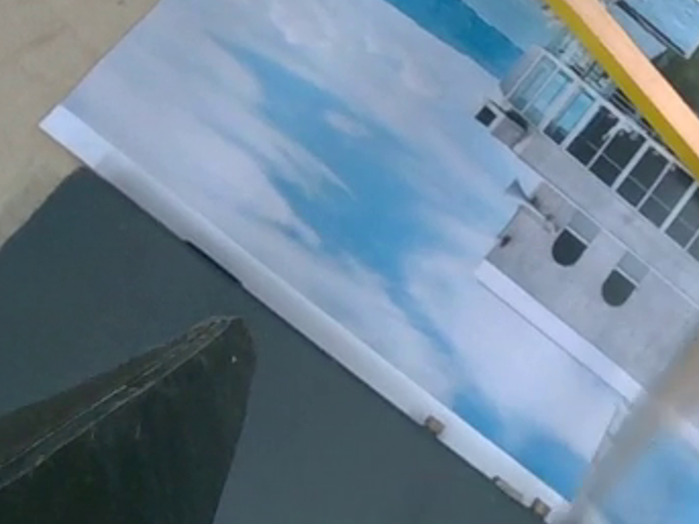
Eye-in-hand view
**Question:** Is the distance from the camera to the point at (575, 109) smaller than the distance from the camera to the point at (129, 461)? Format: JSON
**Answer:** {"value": false}

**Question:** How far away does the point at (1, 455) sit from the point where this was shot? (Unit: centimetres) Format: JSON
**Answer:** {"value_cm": 9.7}

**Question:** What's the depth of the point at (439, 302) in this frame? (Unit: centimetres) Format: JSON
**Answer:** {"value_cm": 45.8}

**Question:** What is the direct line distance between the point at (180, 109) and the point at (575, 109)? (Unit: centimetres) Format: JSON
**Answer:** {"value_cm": 20.5}

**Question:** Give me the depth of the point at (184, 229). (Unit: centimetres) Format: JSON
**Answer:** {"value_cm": 45.7}

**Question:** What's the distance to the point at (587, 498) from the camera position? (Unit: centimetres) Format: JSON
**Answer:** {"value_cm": 45.3}

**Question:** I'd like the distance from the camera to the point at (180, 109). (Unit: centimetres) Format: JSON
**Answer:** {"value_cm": 46.1}

